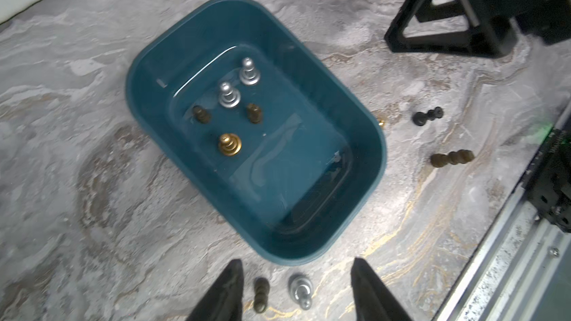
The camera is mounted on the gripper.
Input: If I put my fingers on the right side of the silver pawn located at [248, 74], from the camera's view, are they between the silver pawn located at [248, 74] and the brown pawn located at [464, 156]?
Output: yes
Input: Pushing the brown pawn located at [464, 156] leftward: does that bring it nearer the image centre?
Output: yes
